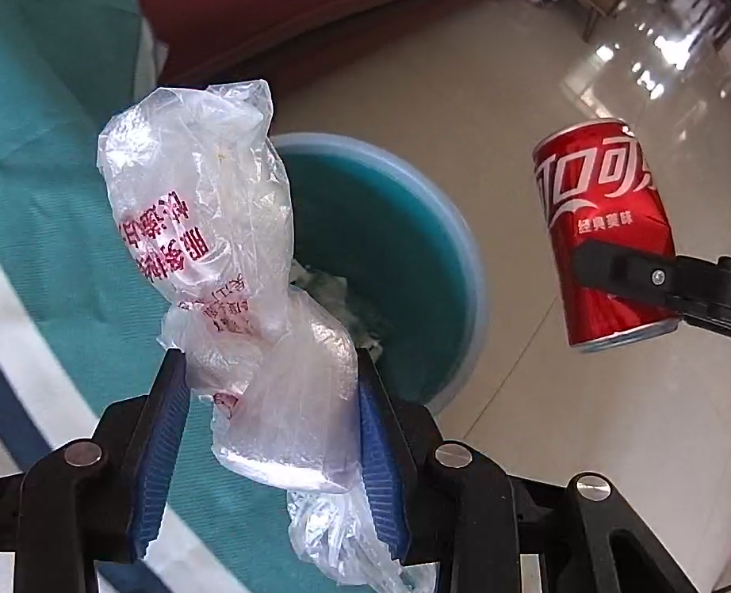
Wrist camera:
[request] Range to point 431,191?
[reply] About 38.2 centimetres.
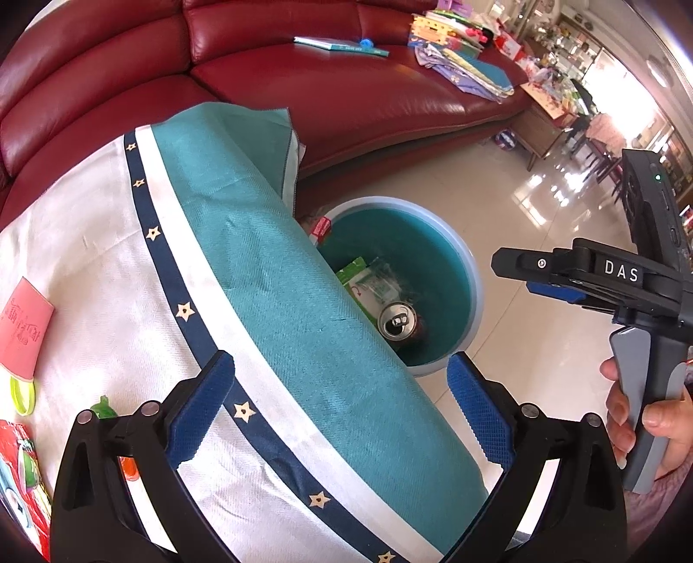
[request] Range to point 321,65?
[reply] About 54.6 centimetres.
